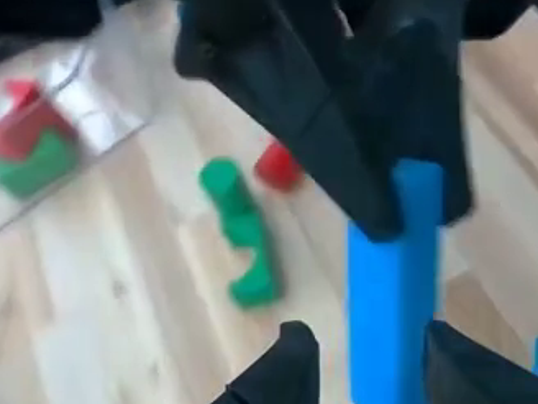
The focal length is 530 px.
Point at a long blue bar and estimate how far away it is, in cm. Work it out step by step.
Pixel: (389, 312)
Endpoints: (347, 293), (437, 299)
Apparent size = sqrt((437 - 347)**2 + (299 - 293)**2) = 90 px
Physical size ~ 2.6 cm
Depth = focal length * physical size / apparent size = 530 * 2.6 / 90 = 15.3 cm
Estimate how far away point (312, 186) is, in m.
0.419
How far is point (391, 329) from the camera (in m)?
0.146
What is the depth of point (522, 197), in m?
0.384
